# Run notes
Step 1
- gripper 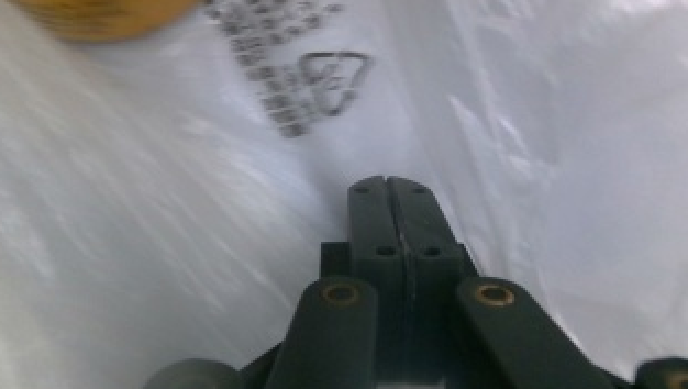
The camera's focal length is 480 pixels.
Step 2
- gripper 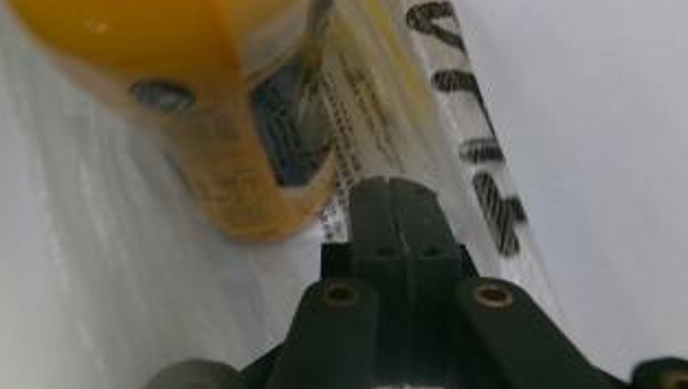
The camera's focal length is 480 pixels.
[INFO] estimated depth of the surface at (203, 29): 7cm
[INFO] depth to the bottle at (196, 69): 7cm
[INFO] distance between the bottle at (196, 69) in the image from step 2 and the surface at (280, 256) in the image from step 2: 12cm
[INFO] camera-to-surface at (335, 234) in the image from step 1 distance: 13cm
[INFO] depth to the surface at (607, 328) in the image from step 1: 14cm
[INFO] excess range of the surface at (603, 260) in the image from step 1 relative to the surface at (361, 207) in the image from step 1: 5cm
